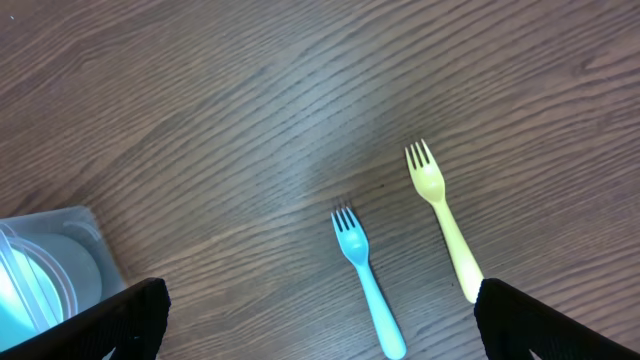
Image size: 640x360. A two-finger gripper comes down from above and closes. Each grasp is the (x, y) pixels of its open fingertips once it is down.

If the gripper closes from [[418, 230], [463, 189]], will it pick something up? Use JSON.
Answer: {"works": true}

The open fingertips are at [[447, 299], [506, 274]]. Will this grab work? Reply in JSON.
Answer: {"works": false, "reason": "off_balance"}

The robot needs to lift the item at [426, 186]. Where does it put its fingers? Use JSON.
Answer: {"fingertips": [[427, 230], [464, 215]]}

